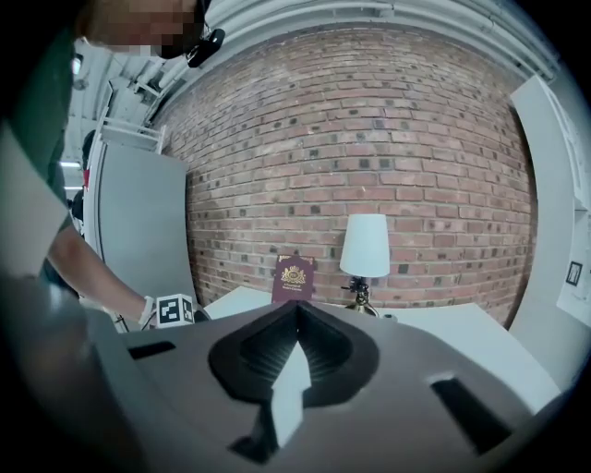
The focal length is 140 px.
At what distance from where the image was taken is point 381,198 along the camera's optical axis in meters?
0.47

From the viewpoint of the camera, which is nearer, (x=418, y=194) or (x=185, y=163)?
(x=418, y=194)

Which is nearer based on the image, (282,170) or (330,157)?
(330,157)

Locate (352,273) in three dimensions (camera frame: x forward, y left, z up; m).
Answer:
(0.373, -0.158, -0.119)

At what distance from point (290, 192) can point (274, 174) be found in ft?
0.39

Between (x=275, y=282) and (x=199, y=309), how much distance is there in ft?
0.97

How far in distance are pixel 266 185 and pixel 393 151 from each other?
0.56 meters

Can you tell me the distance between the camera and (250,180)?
640 mm

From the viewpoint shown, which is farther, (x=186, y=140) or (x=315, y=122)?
(x=186, y=140)

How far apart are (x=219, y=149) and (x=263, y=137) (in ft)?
1.02

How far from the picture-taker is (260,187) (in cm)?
62.5

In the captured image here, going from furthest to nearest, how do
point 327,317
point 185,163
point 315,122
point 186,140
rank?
point 186,140, point 185,163, point 315,122, point 327,317

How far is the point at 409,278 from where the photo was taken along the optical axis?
0.46 metres

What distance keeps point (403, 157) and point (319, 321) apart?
63.0 cm

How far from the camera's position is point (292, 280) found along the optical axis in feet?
1.74

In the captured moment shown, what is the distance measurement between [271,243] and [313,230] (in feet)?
0.68

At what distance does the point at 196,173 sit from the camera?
0.77 meters

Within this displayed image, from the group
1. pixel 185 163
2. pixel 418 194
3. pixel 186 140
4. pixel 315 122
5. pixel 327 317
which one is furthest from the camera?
pixel 186 140

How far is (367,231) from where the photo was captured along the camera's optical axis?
36.3cm

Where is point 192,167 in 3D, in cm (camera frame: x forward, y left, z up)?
(78.2, 72.7, 45.2)

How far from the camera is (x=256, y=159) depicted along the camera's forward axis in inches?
24.35

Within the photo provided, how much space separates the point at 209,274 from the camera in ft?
2.68

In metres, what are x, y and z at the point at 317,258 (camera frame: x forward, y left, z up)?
(0.578, -0.086, -0.109)
